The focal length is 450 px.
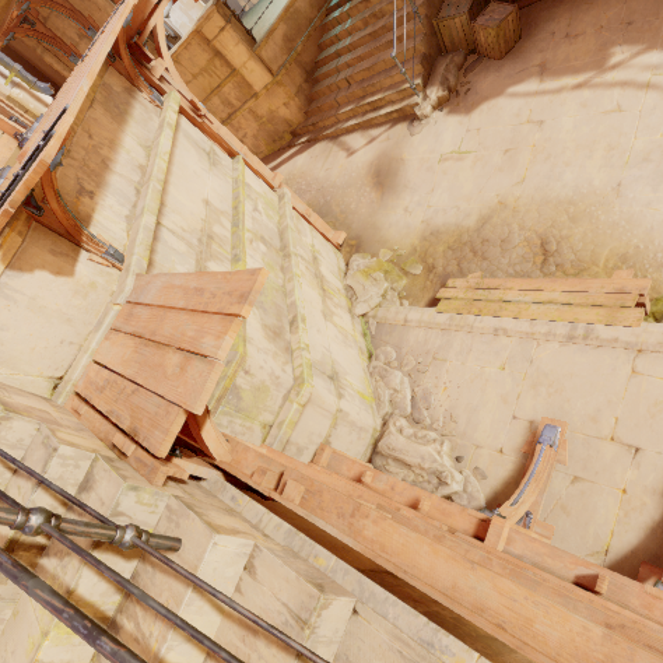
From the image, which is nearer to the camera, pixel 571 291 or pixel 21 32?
pixel 571 291

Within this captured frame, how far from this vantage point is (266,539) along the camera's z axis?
2.14 metres

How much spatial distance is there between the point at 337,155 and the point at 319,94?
78.0 inches

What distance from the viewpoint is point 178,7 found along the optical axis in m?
11.0

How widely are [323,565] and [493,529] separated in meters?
2.38

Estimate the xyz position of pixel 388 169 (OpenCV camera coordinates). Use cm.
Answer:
(116, -326, 929)

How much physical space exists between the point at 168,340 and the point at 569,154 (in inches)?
275

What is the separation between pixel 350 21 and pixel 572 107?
5.67 m

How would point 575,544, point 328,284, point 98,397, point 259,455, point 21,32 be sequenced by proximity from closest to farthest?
point 259,455 < point 98,397 < point 575,544 < point 328,284 < point 21,32

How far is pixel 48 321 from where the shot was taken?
366 cm

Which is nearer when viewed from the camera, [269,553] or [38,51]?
[269,553]

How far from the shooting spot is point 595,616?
2.01 meters

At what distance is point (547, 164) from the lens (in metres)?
7.29

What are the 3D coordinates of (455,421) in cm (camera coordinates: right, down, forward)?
(165, 121, 587)

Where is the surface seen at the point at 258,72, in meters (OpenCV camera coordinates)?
(-1.71, -6.05, 10.88)

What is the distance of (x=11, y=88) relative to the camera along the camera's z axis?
7.06m

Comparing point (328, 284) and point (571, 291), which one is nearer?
point (571, 291)

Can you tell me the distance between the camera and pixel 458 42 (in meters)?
9.07

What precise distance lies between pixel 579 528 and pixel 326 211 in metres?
7.54

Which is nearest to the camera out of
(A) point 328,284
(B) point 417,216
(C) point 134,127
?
(C) point 134,127

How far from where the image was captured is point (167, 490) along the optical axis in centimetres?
228

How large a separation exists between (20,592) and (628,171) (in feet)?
26.7

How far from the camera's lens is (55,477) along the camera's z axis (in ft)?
7.54
